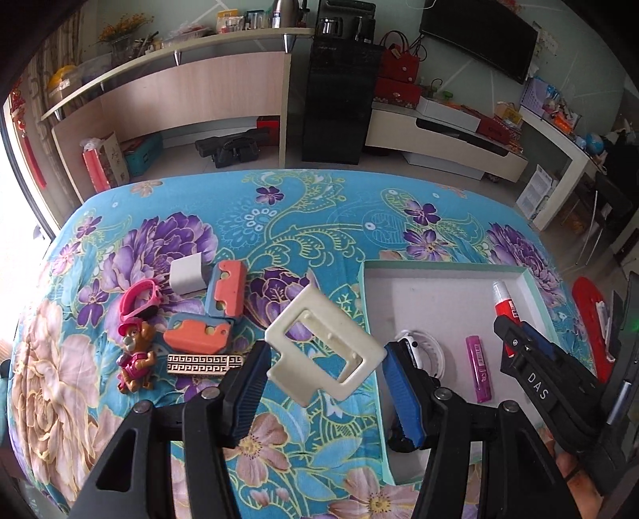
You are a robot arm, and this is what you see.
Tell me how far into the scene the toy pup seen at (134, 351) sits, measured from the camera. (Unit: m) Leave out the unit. 0.184
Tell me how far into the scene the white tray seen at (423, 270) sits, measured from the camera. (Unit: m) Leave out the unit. 0.289
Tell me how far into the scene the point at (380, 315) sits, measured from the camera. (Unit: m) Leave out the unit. 0.264
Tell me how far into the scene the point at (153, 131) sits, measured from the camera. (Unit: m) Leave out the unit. 1.029
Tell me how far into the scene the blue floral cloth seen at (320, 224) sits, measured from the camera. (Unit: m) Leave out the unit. 0.333
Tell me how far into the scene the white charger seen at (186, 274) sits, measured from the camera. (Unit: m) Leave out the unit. 0.245
